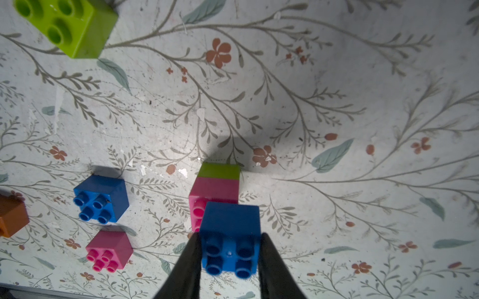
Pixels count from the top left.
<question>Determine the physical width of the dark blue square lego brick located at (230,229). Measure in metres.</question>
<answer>Probably around 0.031 m.</answer>
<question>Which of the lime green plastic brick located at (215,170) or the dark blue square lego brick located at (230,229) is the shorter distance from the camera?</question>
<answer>That would be the dark blue square lego brick.</answer>
